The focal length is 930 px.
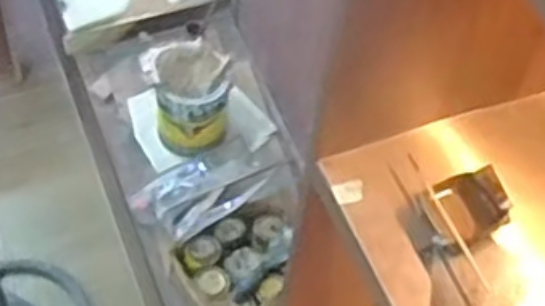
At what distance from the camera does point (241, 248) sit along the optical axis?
186.2cm

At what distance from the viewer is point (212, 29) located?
88.92 inches

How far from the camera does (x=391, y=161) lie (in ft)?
3.396

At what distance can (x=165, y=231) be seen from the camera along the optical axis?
1.868m

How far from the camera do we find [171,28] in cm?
222.4

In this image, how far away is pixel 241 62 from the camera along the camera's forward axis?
7.526 ft

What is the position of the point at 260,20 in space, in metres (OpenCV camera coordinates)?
(-0.028, -0.302, 2.119)

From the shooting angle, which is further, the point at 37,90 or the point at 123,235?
the point at 37,90

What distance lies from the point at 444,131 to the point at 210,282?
0.760 metres

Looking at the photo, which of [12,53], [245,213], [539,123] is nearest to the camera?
[539,123]

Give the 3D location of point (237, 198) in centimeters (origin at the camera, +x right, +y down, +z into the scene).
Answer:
(-7.2, 9.6, 193.6)

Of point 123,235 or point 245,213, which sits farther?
point 123,235

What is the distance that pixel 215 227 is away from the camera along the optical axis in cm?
189.2

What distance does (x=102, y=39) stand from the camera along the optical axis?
2152mm

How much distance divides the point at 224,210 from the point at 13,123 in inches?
44.85

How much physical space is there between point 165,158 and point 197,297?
0.395 meters

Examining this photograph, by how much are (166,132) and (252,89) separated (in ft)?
0.922

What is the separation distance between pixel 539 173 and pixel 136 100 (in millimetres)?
1184

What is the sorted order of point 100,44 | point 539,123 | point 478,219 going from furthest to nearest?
point 100,44, point 539,123, point 478,219

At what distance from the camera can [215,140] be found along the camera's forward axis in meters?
2.054

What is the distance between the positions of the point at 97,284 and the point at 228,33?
0.701m

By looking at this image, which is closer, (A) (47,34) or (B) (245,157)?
(B) (245,157)

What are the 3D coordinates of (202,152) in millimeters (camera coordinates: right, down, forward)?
(-158, -2, 2079)
